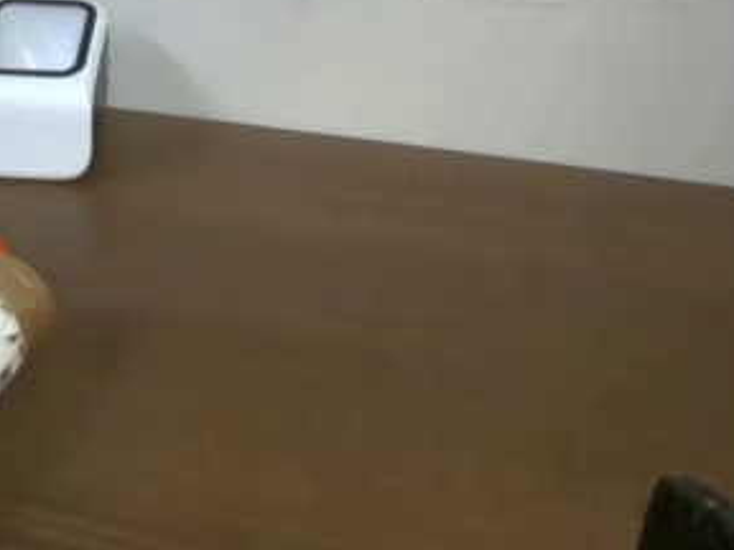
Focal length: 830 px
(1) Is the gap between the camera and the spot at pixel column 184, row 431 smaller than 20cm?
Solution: no
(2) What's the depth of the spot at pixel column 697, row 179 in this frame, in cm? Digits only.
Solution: 63.9
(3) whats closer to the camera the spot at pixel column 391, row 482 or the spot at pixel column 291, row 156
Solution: spot at pixel column 391, row 482
